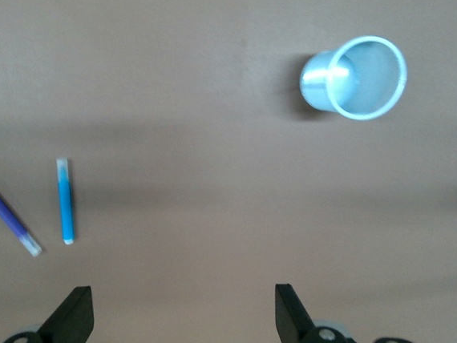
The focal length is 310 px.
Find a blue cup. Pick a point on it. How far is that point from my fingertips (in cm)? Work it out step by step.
Where the fingertips would meet: pixel (184, 290), depth ~ 16.4 cm
Blue cup: pixel (355, 80), depth ~ 43.3 cm
Forward = object depth - fingertip depth = 43.3 - 16.4 = 26.9 cm
Right of the fingertips ~ 22.3 cm
Down from the fingertips ~ -19.6 cm
Total distance = sqrt(forward**2 + right**2 + down**2) = sqrt(26.9**2 + 22.3**2 + (-19.6)**2) = 40.1 cm
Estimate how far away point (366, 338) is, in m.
0.54
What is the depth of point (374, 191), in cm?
47.8
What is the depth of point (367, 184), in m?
0.47
